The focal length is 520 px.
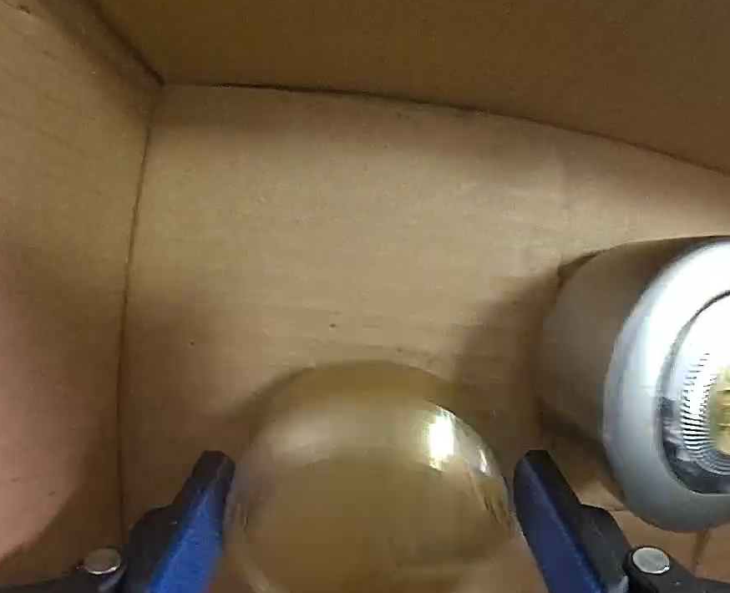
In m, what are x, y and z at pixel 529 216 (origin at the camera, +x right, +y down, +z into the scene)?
(0.046, -0.022, 0.136)

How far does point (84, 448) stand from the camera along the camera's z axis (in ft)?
0.376

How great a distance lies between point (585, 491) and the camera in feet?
0.449

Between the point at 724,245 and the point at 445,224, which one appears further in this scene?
the point at 445,224

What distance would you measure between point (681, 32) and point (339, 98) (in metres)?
0.090

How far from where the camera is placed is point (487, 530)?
0.100 metres

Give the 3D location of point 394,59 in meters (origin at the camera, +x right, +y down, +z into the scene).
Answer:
(0.007, -0.057, 0.115)

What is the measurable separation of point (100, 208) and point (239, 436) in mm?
71

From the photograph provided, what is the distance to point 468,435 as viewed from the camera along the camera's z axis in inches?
4.15

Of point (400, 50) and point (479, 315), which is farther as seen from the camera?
point (479, 315)

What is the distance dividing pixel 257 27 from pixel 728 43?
10.2 centimetres

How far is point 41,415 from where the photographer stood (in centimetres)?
9.5

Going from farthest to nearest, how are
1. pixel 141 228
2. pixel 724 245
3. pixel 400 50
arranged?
pixel 141 228, pixel 400 50, pixel 724 245

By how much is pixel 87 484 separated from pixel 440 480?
9.1 centimetres

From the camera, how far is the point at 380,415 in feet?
0.335

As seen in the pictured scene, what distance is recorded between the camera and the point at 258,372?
13.4cm

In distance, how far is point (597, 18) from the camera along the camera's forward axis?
83mm

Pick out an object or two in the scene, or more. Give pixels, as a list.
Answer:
- clear amber dome-shaped glass (369,498)
